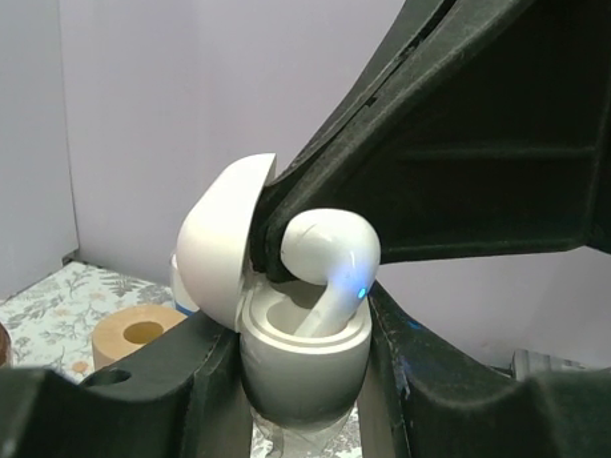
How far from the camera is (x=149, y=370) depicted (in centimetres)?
7.7

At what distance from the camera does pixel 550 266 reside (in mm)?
690

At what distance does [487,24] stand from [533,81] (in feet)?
0.075

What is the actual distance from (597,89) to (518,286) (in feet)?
2.128

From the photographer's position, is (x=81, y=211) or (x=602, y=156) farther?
(x=81, y=211)

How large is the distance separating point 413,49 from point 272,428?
0.282ft

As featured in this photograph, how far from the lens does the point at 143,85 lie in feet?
2.537

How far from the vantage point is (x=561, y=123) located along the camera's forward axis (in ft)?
0.399

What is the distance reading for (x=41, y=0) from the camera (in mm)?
743

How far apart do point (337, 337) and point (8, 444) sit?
0.064 metres

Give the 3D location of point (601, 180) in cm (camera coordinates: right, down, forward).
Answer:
(7.1, -1.2, 12.3)

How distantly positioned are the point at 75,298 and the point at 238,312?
0.775 m

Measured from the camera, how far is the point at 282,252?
10.3cm

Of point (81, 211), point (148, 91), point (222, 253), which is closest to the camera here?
point (222, 253)

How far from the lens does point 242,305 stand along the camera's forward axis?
0.320ft

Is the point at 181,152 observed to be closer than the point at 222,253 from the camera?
No

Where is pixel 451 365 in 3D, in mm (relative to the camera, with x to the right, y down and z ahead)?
(22, 21, 80)

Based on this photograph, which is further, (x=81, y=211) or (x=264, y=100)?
(x=81, y=211)

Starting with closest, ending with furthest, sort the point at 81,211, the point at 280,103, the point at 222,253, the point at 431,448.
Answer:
the point at 431,448 → the point at 222,253 → the point at 280,103 → the point at 81,211

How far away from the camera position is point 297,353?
0.286 feet

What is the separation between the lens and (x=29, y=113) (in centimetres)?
77.1

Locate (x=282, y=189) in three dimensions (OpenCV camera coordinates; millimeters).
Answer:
(-5, -8, 109)

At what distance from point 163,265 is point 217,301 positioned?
829 mm
